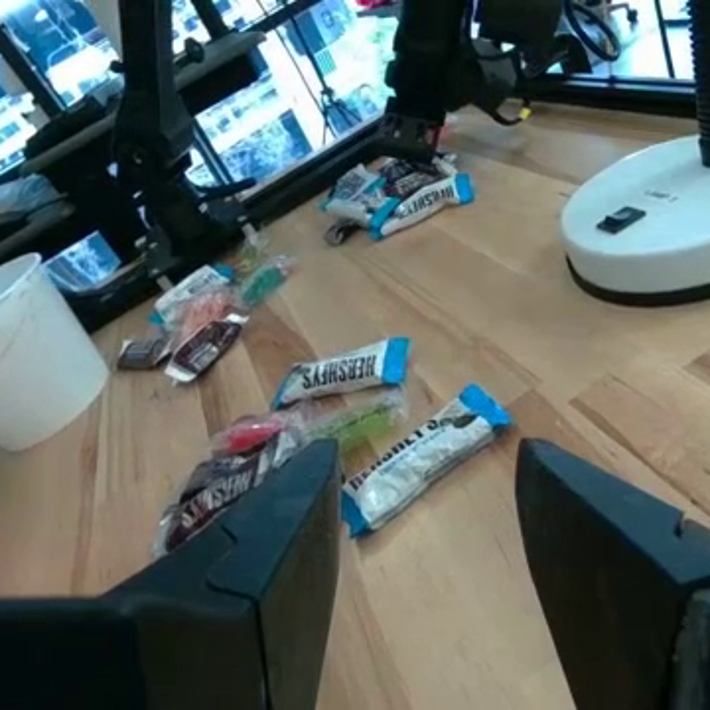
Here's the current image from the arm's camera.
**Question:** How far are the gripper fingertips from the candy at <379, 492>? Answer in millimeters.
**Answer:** 187 millimeters

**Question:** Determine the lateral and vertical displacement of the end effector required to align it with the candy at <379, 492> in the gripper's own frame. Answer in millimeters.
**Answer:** 9 millimeters left and 104 millimeters down

